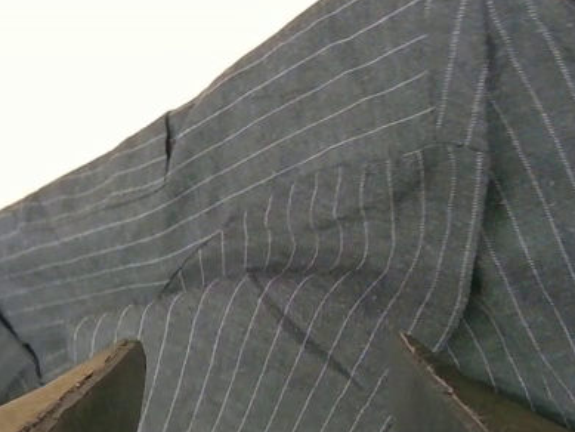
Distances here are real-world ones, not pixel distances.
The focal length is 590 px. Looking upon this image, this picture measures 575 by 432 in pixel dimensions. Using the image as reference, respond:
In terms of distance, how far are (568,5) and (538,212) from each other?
67 millimetres

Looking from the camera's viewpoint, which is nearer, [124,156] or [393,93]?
[393,93]

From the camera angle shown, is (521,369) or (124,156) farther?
(124,156)

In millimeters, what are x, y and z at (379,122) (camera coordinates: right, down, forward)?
(34, -34, 220)

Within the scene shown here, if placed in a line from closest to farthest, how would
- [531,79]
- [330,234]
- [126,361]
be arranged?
[126,361] < [531,79] < [330,234]

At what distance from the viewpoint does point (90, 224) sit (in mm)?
299

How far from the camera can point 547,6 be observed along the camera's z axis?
18.1 centimetres

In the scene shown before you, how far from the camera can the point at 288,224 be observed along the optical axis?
0.828ft

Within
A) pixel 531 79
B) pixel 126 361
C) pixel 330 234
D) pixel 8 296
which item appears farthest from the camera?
pixel 8 296

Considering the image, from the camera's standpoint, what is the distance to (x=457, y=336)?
23.0 cm

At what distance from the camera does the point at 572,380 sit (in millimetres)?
204

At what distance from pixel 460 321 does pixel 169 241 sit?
14.0 centimetres

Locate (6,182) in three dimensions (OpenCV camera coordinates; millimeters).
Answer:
(-172, -20, 359)

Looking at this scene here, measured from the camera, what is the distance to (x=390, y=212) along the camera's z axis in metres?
0.23

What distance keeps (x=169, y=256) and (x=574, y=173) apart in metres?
0.18

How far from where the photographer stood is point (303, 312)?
25.4cm

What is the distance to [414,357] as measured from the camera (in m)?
0.12

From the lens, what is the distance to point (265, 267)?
260mm

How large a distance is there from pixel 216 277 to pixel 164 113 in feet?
0.28

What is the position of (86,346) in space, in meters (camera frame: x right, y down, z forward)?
(-0.108, 0.070, 0.308)

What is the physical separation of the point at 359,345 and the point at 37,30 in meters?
0.24

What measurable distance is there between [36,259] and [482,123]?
0.816 ft

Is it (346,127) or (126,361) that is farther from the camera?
(346,127)
